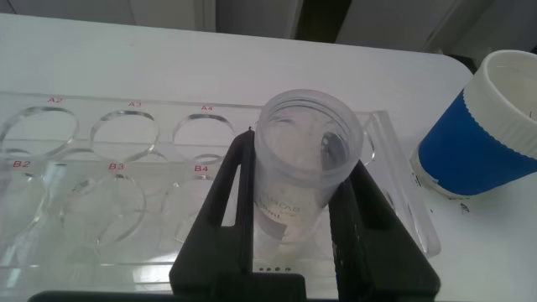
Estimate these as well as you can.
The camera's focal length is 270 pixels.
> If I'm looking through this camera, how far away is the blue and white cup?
approx. 16.2cm
